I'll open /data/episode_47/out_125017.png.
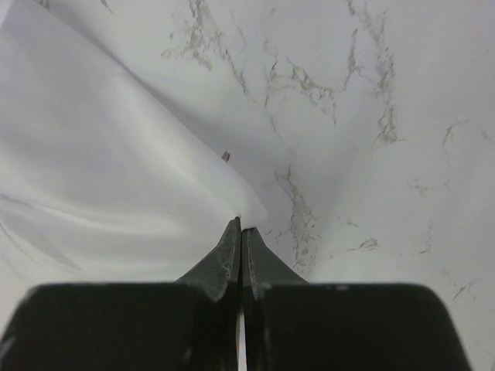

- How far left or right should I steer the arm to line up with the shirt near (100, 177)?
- The left/right gap between the gripper fingers and the shirt near (100, 177) measures 9.5 cm to the left.
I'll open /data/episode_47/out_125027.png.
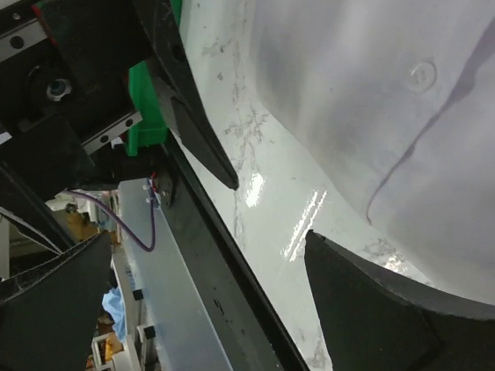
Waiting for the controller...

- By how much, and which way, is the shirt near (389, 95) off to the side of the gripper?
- Compared with the fingertips, the shirt near (389, 95) sits off to the side by 9.4 cm to the right.
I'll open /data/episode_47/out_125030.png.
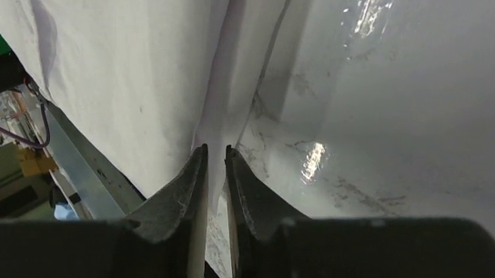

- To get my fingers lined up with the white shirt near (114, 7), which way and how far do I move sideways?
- I need to move sideways to line up with the white shirt near (114, 7), and the move is 3.8 cm to the left.
